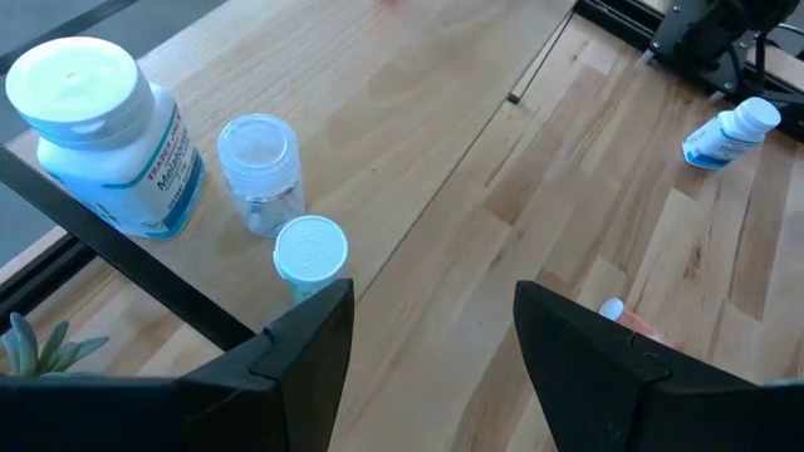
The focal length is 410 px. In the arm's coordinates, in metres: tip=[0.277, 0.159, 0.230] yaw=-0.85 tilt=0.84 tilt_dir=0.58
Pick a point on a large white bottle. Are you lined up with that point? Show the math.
Large white bottle: pixel (102, 138)
Where the gripper would land if it went straight down: (370, 393)
Error right in the image ≈ -0.114 m
Error up in the image ≈ 0.059 m
Image right, in the arm's axes = (cos(yaw), sin(yaw)) = (cos(-0.85), sin(-0.85)) = (0.660, -0.751)
Image up, in the arm's axes = (-sin(yaw), cos(yaw)) = (0.751, 0.660)
Move = error right × image right + error up × image up = -0.114 × (0.660, -0.751) + 0.059 × (0.751, 0.660) = (-0.031, 0.125) m
New position = tip + move = (0.277, 0.159) + (-0.031, 0.125) = (0.246, 0.284) m
Length of the move = √((-0.031)² + 0.125²) = 0.129 m
Lined up (within 0.02 m)? 0.129 ≥ 0.02, so no
